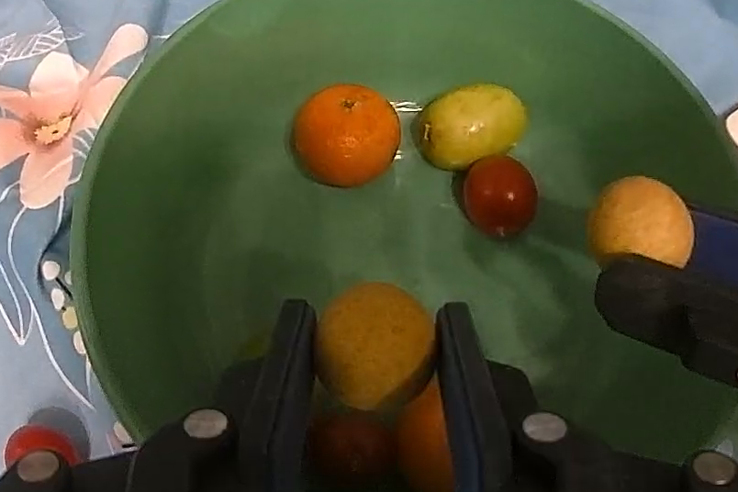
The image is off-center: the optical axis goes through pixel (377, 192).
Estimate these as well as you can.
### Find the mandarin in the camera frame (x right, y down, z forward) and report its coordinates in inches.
-0.5, -0.7, 8.4

